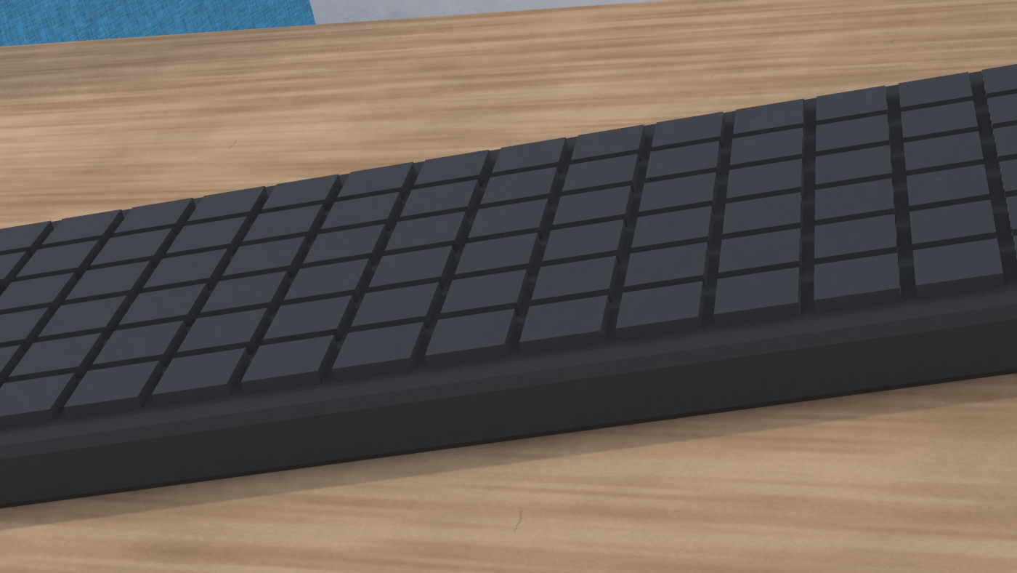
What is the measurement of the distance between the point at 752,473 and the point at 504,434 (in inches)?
2.11

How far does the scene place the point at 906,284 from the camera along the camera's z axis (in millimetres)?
414

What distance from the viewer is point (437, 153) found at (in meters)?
0.583

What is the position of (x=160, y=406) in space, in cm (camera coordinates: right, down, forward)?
(-7.0, 2.4, 43.8)

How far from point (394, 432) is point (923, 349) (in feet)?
0.334

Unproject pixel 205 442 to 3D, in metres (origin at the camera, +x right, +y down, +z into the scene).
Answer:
(-0.059, 0.031, 0.430)

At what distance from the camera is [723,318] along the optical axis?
41.4 cm

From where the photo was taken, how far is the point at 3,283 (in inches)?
20.43

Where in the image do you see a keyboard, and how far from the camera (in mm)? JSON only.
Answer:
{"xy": [516, 292], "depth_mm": 444}

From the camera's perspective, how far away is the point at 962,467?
37.6 cm

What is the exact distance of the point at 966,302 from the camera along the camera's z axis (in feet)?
1.319

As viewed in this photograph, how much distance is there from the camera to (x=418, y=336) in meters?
0.435

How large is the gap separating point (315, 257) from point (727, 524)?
5.68 inches

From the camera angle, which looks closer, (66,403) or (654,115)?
(66,403)

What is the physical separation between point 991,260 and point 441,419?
10.8 centimetres

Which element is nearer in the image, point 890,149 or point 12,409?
point 12,409

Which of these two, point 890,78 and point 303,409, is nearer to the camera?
point 303,409

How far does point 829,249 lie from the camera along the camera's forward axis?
1.409 ft
